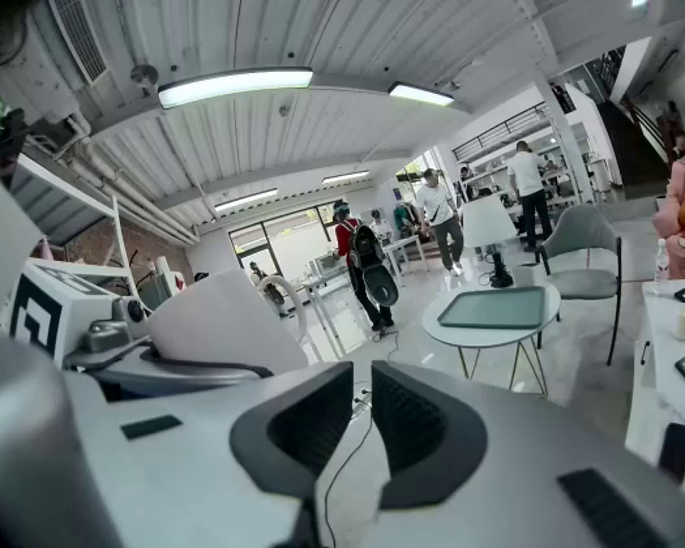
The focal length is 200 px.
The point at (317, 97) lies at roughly 6.1 feet from the camera.
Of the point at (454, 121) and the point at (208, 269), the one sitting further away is the point at (208, 269).
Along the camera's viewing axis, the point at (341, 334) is 8.5 feet out.
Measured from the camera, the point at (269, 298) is 14.7 feet away.
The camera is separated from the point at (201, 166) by 7.5 feet.
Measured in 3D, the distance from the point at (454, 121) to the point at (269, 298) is 18.4 feet.
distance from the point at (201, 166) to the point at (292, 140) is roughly 4.6 feet
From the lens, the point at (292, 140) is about 8.5 feet away.
